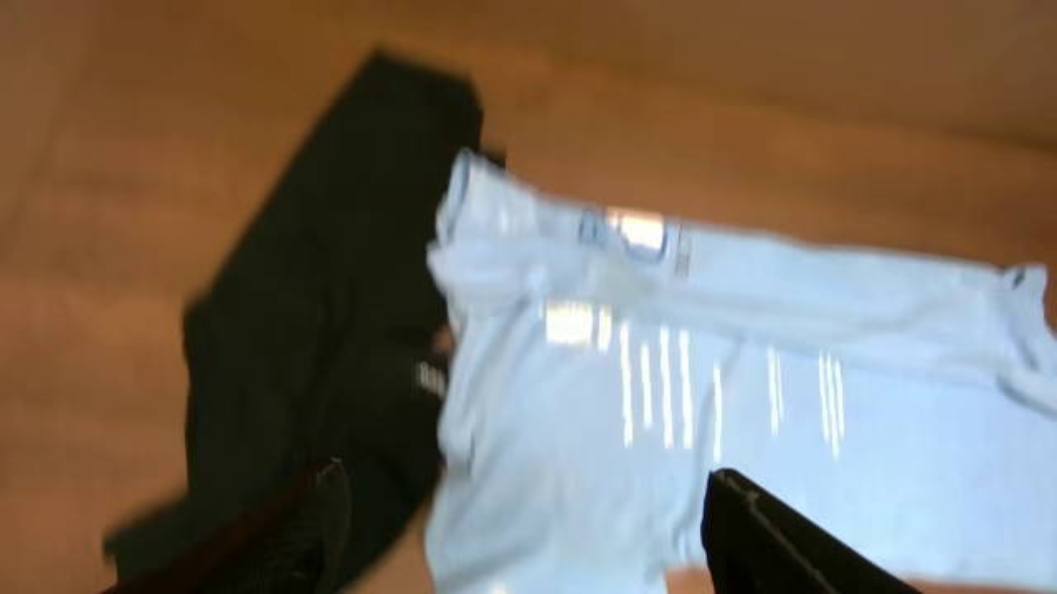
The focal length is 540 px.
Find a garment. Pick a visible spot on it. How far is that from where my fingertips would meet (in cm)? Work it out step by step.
Where the fingertips would meet: pixel (525, 487), depth ≈ 9.5 cm
Garment: pixel (314, 320), depth ≈ 50.5 cm
Ahead = object depth - fingertip depth = 50.5 - 9.5 = 41.0 cm
Right of the fingertips ≈ -20.3 cm
Down from the fingertips ≈ -1.2 cm
Distance = √(ahead² + right² + down²) = √(41.0² + (-20.3)² + (-1.2)²) = 45.8 cm
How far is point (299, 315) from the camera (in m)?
0.505
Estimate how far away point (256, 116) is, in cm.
58.0
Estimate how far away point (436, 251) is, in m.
0.539
